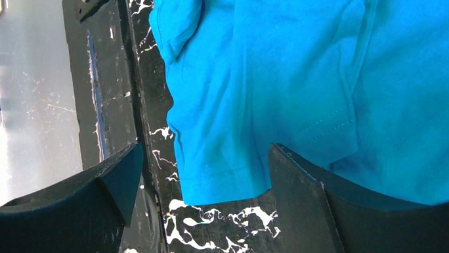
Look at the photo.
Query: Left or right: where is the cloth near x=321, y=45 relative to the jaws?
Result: right
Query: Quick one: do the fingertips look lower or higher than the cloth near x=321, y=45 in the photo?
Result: lower
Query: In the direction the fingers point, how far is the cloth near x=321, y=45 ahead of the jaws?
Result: 3.1 cm
